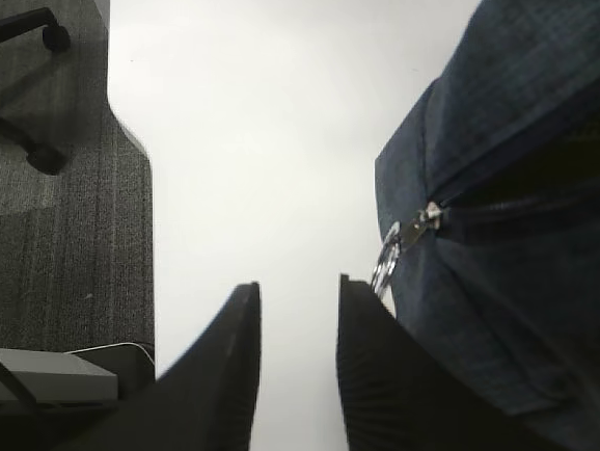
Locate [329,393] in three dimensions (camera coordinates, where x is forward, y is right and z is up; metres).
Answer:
(0.220, 0.013, -0.071)

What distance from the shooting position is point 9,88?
1328 mm

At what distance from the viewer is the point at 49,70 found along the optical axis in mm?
1350

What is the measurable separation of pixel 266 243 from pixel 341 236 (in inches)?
1.43

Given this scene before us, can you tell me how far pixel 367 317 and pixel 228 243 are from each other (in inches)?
6.19

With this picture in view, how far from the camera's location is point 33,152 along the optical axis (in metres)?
1.155

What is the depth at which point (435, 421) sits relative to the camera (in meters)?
0.067

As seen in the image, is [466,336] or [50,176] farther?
[50,176]

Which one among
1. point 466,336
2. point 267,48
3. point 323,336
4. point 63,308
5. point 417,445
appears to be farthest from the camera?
point 63,308

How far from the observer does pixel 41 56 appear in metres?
1.378

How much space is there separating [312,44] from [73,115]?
1133 mm

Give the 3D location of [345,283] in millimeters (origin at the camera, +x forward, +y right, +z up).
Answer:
(116, 10, -13)

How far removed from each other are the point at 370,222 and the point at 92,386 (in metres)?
0.640

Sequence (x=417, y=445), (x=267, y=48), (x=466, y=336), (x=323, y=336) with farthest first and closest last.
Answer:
(x=267, y=48) > (x=323, y=336) > (x=466, y=336) > (x=417, y=445)

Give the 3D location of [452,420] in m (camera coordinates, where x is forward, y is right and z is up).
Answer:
(0.068, 0.020, -0.025)

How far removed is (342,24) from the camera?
0.309m

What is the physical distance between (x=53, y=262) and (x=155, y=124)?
2.999ft

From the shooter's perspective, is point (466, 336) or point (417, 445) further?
point (466, 336)

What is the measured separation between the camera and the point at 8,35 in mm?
1286

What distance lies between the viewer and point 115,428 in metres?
0.067

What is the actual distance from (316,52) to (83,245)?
930 mm

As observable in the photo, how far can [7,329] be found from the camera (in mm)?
1014

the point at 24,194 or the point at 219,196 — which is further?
the point at 24,194
